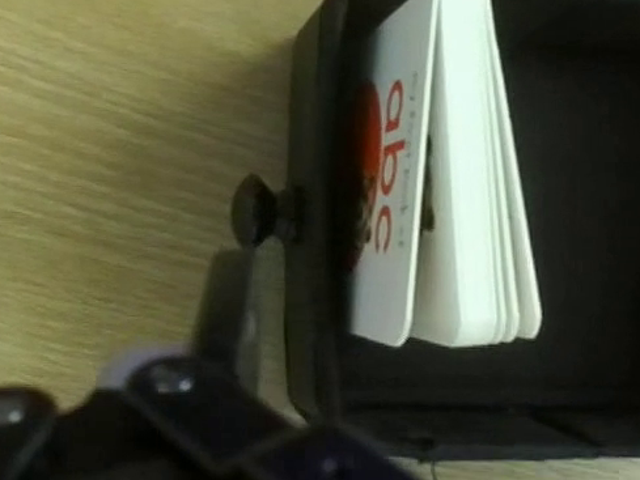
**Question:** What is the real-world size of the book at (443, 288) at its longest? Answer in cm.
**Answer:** 8.7 centimeters.

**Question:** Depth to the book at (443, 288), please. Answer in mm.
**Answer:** 233 millimeters.

